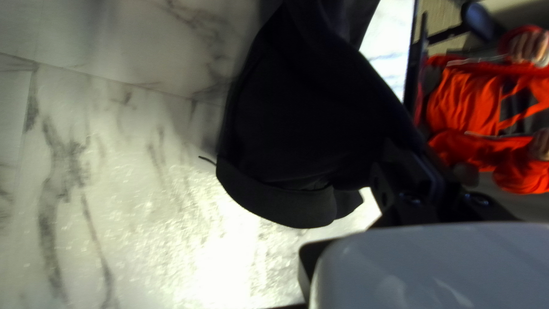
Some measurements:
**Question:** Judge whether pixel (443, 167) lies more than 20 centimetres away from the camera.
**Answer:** No.

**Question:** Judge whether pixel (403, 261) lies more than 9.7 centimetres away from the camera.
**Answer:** No.

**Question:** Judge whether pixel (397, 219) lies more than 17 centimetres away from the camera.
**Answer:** No.

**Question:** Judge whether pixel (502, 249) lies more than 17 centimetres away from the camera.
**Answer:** No.

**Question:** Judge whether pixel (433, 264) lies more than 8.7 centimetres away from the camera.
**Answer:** No.

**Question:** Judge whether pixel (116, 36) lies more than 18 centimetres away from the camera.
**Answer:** Yes.

